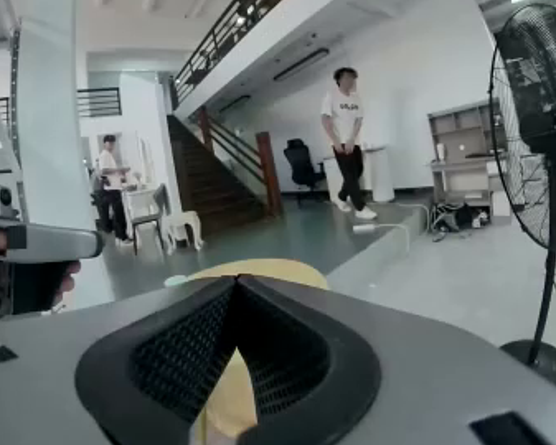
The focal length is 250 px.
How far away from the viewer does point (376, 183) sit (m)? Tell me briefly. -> Somewhere near 3.45 m.
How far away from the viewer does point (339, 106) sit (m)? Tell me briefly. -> Somewhere near 2.79 m.
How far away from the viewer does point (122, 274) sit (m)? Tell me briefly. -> Somewhere near 2.29 m.
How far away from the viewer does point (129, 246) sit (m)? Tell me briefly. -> Somewhere near 3.21 m.
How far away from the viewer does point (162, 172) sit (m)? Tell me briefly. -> Somewhere near 2.90 m.
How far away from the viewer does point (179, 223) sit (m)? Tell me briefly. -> Somewhere near 2.81 m.
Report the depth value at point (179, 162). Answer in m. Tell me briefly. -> 2.89 m or so.
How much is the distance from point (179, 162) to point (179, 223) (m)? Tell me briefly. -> Roughly 0.77 m.
